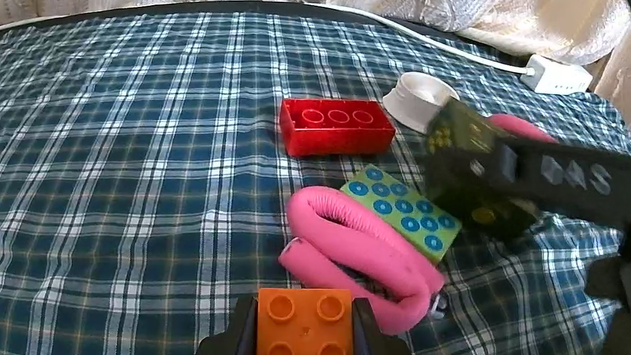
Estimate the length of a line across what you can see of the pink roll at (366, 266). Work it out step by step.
Real size ≈ 7.5 cm
Opposite edges: (286, 215), (430, 306)
Size in the image = √((430 − 286)² + (306 − 215)²) = 170 px
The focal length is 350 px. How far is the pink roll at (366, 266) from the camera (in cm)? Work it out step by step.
Depth = focal length × real size / size in the image = 350 × 7.5 / 170 = 15.4 cm
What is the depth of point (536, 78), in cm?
35.6
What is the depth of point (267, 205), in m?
0.178
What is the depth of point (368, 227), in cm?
15.7
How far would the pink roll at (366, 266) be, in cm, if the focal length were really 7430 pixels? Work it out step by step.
Depth = focal length × real size / size in the image = 7430 × 7.5 / 170 = 327.8 cm
